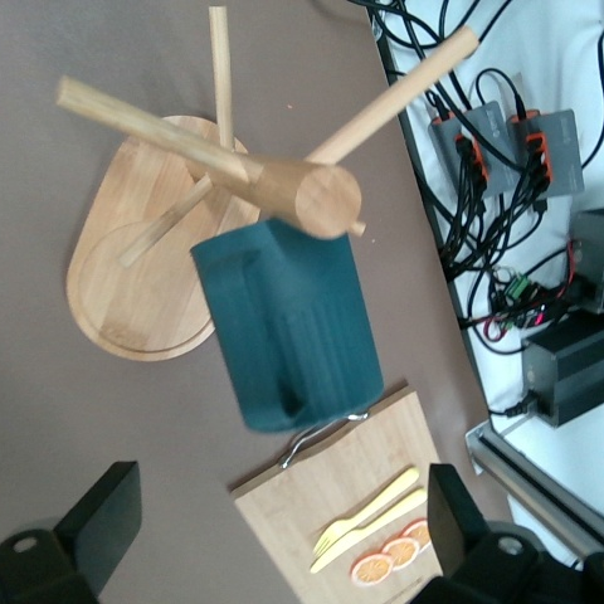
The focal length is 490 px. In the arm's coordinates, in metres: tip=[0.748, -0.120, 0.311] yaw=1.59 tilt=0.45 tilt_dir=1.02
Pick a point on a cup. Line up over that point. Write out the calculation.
Cup: at (286, 326)
Spot straight below the gripper: (241, 410)
Offset right in the image ≈ 0.023 m
Offset up in the image ≈ 0.035 m
Image right, in the arm's axes = (cos(yaw), sin(yaw)) = (cos(1.59), sin(1.59)) = (-0.019, 1.000)
Image up, in the arm's axes = (-sin(yaw), cos(yaw)) = (-1.000, -0.019)
Move = offset right * image right + offset up * image up = 0.023 * (-0.019, 1.000) + 0.035 * (-1.000, -0.019) = (-0.035, 0.022) m
New position = tip + move = (0.748, -0.120) + (-0.035, 0.022) = (0.713, -0.098) m
Length of the move = sqrt((-0.035)^2 + 0.022^2) = 0.041 m
Lined up before the move (within 0.02 m)? 0.041 >= 0.02, so no
